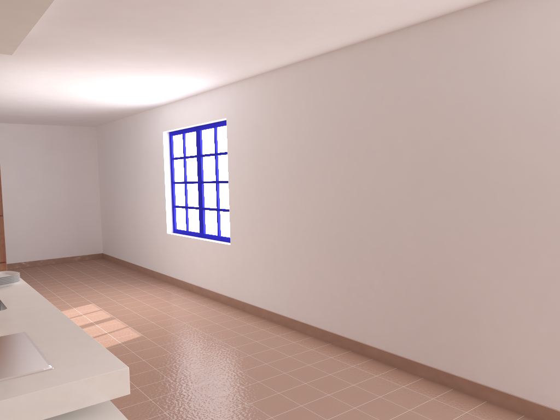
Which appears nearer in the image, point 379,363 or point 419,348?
point 419,348

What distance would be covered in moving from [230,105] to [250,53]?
1.35 meters

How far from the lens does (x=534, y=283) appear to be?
283cm

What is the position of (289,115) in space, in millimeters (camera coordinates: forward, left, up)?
(4535, -89, 882)

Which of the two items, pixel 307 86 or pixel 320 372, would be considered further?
pixel 307 86

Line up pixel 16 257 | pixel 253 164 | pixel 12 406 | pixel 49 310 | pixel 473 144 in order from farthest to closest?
pixel 16 257, pixel 253 164, pixel 473 144, pixel 49 310, pixel 12 406

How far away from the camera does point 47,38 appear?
11.3 feet

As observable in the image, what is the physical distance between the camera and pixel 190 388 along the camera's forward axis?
3.42 meters

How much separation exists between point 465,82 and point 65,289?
19.1 ft

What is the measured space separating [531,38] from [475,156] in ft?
2.40

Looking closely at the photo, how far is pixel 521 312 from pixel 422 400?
2.77 ft

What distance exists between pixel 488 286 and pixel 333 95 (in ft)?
6.40

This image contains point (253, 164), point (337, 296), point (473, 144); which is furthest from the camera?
point (253, 164)

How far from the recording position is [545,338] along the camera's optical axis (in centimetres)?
280

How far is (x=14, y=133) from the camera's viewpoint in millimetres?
8328

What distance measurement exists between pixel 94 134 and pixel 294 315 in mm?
6255

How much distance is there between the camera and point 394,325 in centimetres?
369

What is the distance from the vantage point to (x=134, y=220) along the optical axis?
25.8ft

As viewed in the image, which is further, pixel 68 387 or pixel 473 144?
pixel 473 144

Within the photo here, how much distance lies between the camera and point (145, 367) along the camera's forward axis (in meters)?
3.81

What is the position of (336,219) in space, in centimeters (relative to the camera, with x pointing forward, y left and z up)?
(412, -48, -8)

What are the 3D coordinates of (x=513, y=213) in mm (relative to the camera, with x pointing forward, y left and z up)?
(2901, -1399, -18)

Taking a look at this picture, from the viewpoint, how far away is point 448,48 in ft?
10.4
